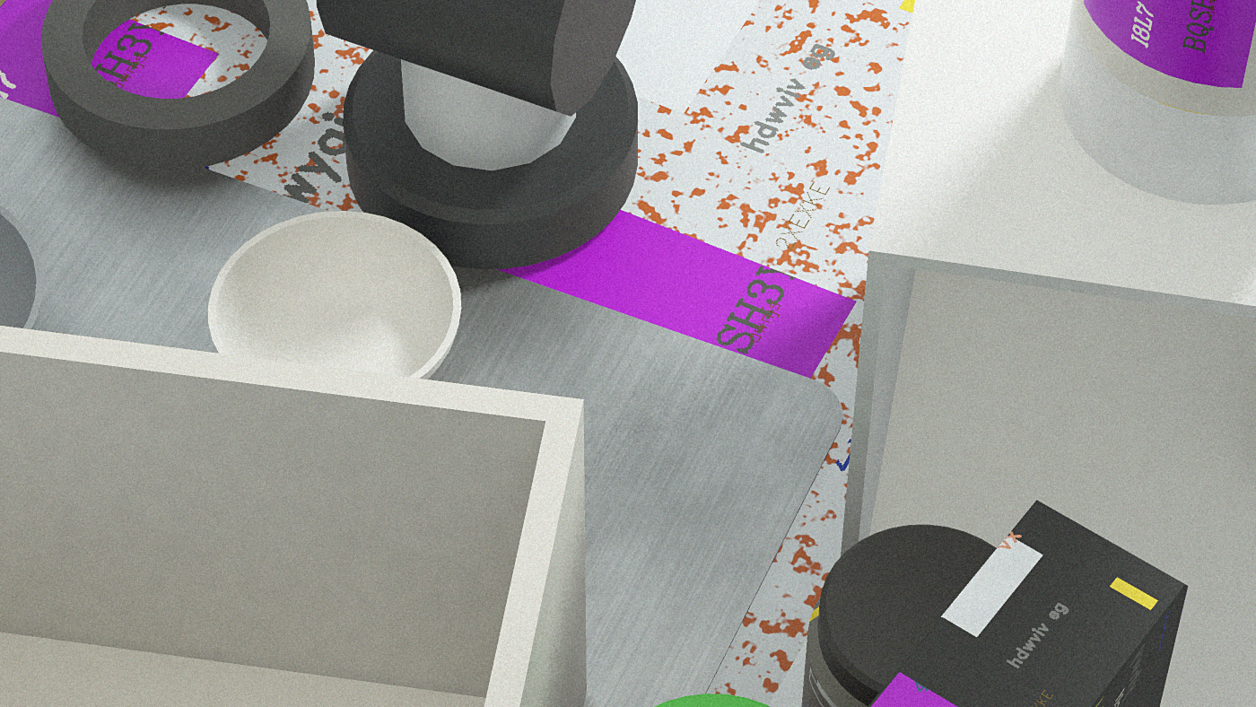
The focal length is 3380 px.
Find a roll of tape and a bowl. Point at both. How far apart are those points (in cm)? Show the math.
Roll of tape: pixel (180, 120), depth ≈ 134.2 cm
Bowl: pixel (338, 296), depth ≈ 131.1 cm
Offset in the image plane ≈ 9.6 cm
Depth offset = 134.2 - 131.1 = 3.1 cm
Straight-line distance = sqrt(offset in the image plane^2 + depth offset^2) = sqrt(9.6^2 + 3.1^2) = 10.1 cm
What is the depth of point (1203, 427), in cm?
127.3
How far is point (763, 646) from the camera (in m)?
1.218
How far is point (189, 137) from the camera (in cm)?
134.4
